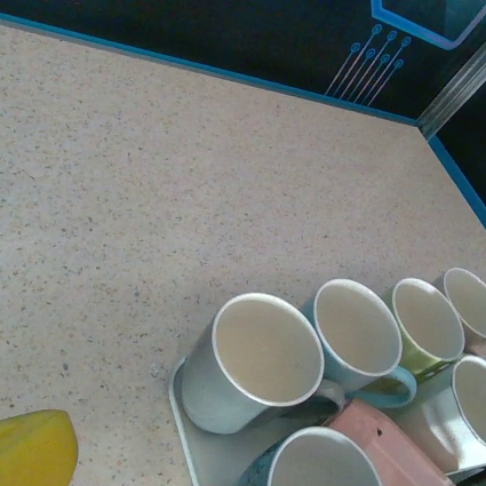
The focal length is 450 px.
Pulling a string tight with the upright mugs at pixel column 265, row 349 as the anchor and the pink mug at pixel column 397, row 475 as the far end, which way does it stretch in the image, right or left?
right
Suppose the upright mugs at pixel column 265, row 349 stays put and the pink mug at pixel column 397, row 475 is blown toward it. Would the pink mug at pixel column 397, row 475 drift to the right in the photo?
no
